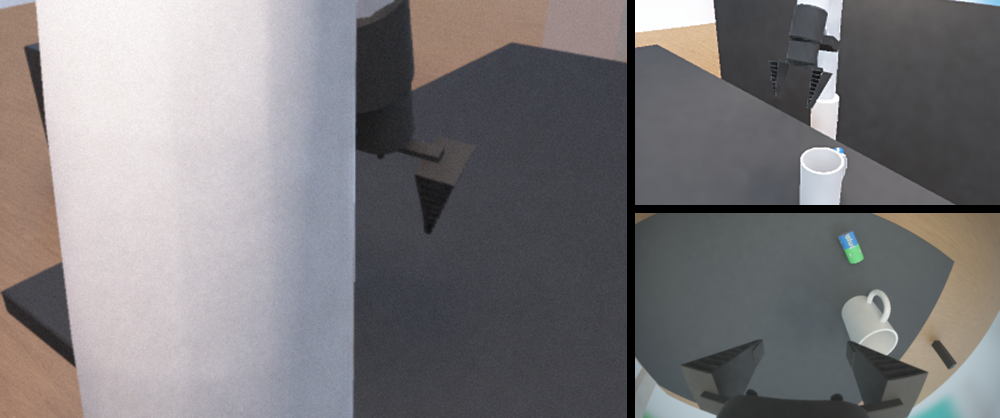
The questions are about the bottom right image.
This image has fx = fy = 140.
Query: Need the left-right offset of the mug at x=870, y=322 wrt the fingertips.
Result: 3.8 inches to the right
Query: Need the left-right offset of the battery at x=851, y=246 wrt the fingertips.
Result: 2.7 inches to the right
Query: Give the depth of the mug at x=870, y=322 relative to the camera.
Result: about 8.4 inches
Query: Is the battery at x=851, y=246 higher or lower than the gripper's aim point in the wrist camera, and by what distance?
Result: 4.7 inches up
